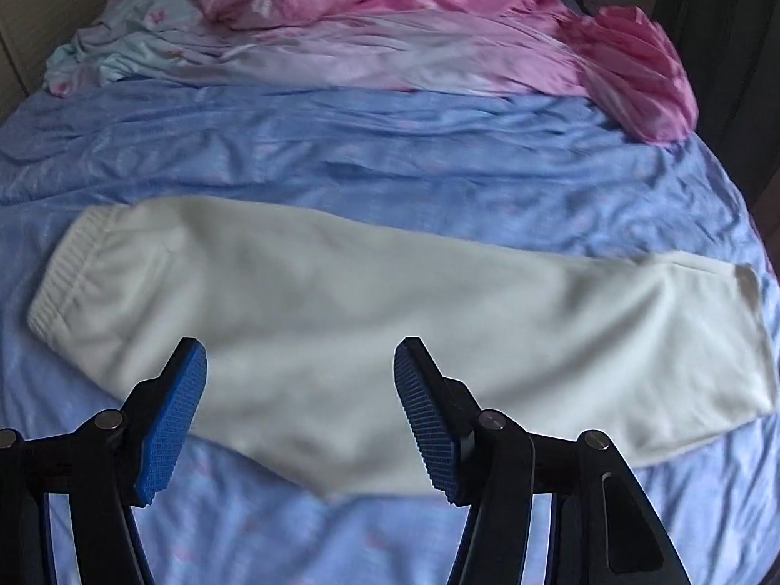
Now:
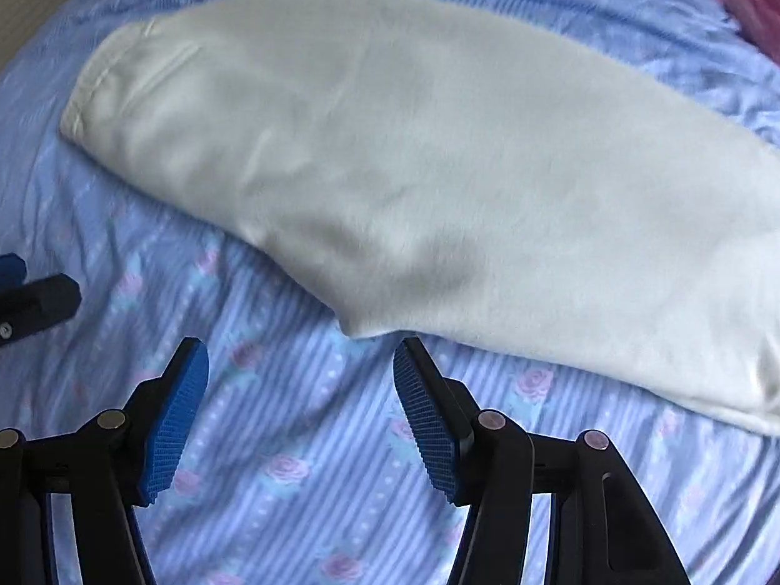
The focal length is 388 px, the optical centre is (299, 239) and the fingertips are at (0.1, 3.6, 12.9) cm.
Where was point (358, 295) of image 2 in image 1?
[322, 479]
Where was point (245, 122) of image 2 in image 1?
[225, 352]
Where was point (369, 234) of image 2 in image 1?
[322, 439]
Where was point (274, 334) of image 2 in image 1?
[267, 510]
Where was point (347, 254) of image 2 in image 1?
[310, 456]
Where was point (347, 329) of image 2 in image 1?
[320, 497]
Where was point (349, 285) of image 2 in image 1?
[316, 477]
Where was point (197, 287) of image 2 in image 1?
[201, 487]
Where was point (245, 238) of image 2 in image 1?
[234, 449]
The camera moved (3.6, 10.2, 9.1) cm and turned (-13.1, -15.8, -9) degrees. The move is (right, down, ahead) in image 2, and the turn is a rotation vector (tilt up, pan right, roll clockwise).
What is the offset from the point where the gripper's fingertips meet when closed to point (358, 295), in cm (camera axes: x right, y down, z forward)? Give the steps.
Same point in image 1: (322, 479)
Lens distortion: too large to triangulate
Depth by eye ≈ 18.1 cm
Right of the camera = (x - centre x) × depth / focal length = (358 - 299) × 18.1 / 388 = 2.8 cm
Down from the camera = (y - centre y) × depth / focal length = (295 - 239) × 18.1 / 388 = 2.6 cm
Offset = (right, down, depth) - fingertips = (2.8, 2.6, 18.1) - (0.1, 3.6, 12.9) = (2.7, -1.0, 5.2) cm
Between the fingers? no
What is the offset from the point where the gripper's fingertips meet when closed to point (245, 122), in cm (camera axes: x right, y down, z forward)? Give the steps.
Same point in image 1: (225, 352)
Lens distortion: too large to triangulate
Depth by eye ≈ 25.2 cm
Right of the camera ≈ -3.7 cm
Down from the camera ≈ -7.9 cm
Offset = (right, down, depth) - fingertips = (-3.7, -7.9, 25.2) - (0.1, 3.6, 12.9) = (-3.8, -11.5, 12.3) cm
Between the fingers? no
